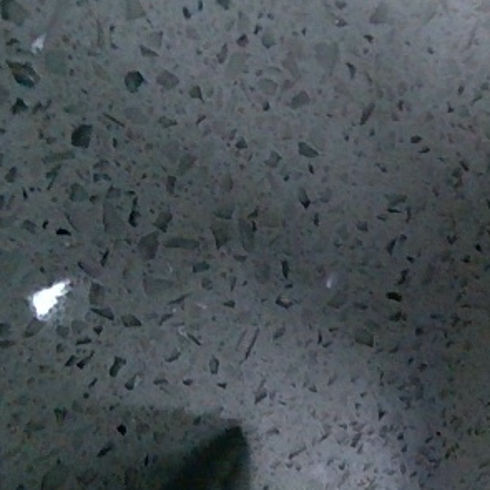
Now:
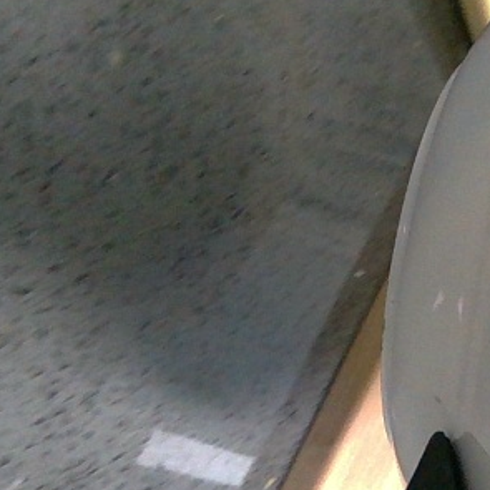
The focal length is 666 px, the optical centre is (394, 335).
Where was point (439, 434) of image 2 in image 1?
on the gripper
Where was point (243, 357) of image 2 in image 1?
out of view
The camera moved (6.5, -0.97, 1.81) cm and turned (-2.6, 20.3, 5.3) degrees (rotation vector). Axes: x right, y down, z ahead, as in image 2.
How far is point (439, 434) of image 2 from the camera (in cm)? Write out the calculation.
Same point in image 1: it moves with the camera, so can't triangulate
Depth: about 9.9 cm
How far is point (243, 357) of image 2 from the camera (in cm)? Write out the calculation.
Same point in image 1: out of view, so can't triangulate
Depth: about 20.6 cm
